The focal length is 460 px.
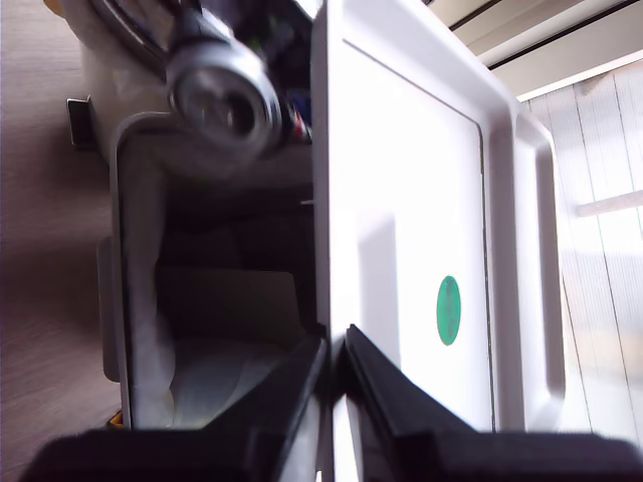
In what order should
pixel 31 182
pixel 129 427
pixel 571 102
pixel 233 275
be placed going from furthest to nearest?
pixel 31 182
pixel 571 102
pixel 233 275
pixel 129 427

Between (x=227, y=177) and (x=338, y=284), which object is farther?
(x=227, y=177)

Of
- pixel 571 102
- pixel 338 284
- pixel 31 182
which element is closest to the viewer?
pixel 338 284

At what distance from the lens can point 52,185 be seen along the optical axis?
83.2 cm

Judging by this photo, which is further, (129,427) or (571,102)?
(571,102)

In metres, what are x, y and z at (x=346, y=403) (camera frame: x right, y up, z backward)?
(0.005, -0.042, -0.118)

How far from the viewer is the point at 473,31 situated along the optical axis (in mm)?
540

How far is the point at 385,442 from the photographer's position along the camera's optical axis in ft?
0.259

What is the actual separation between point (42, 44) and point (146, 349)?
0.817 metres

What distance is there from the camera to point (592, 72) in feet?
1.605

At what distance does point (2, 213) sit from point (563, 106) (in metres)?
0.888

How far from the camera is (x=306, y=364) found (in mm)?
103

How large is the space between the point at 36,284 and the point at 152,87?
644 millimetres

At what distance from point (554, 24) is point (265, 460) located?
53.5cm

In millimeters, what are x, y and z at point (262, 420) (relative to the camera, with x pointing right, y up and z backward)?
(-11, -32, -81)

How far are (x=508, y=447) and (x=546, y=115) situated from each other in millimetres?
611

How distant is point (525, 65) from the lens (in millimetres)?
537

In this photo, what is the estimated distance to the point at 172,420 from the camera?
0.286m

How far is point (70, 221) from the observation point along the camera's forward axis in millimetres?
843

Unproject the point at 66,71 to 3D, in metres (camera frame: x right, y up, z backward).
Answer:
(-0.482, 0.314, -0.851)

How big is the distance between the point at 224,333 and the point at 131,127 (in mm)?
153

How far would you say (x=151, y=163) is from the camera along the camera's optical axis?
0.290 metres

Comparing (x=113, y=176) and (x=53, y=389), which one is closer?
(x=113, y=176)
